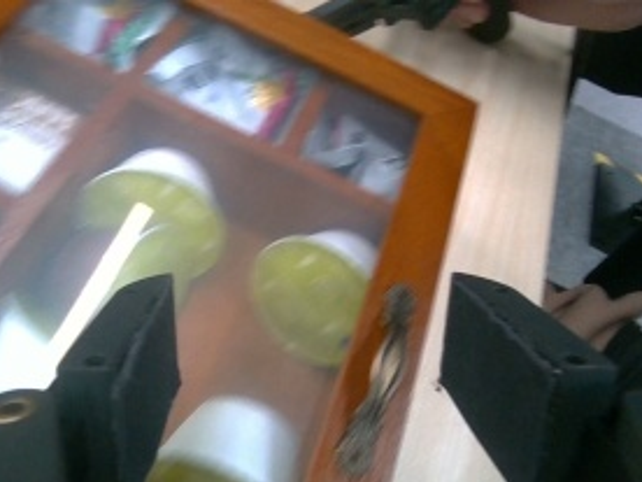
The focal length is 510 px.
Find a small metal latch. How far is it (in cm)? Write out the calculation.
Position in the image: (375, 383)
Endpoints: (350, 476), (409, 289)
Size in pixels = √((409 - 350)² + (476 - 289)²) = 196 px
Real size ≈ 6.4 cm
Distance = focal length · real size / size in pixels = 510 · 6.4 / 196 = 16.7 cm
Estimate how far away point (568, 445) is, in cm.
7.1
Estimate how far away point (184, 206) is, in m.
0.184
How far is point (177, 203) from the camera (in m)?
0.183
